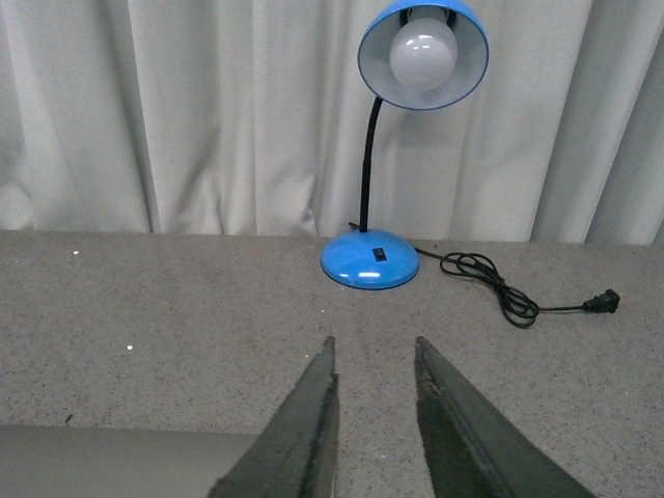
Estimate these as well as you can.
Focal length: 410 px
Looking at this photo, is the spot at pixel <106, 443> or the spot at pixel <301, 189> farther from where the picture was taken?
(a) the spot at pixel <301, 189>
(b) the spot at pixel <106, 443>
Answer:
a
What depth does the camera see the spot at pixel <121, 378> at?
(a) 0.41 m
(b) 1.72 m
(c) 3.51 m
(d) 0.84 m
Answer:
a
I'm wondering how far the spot at pixel <386, 351> is from the spot at pixel <301, 189>.
(a) 0.63 m
(b) 0.29 m
(c) 1.35 m
(d) 0.13 m
Answer:
b
How far away from the viewer does the spot at pixel <74, 353> sit?
(a) 0.79 m
(b) 0.44 m
Answer:
b
Please tell me the depth of the spot at pixel <473, 31> as seen from the camera.
(a) 0.11 m
(b) 0.65 m
(c) 0.20 m
(d) 0.36 m
Answer:
d
Distance, the spot at pixel <74, 353> to the spot at pixel <106, 443>?
(a) 0.27 m
(b) 0.14 m
Answer:
b
Less than 0.25 m from the camera: is that where the spot at pixel <258, 70> is?
(a) Yes
(b) No
Answer:
b
depth from camera for the spot at pixel <386, 351>
(a) 0.74 m
(b) 0.45 m
(c) 0.27 m
(d) 0.16 m
Answer:
b
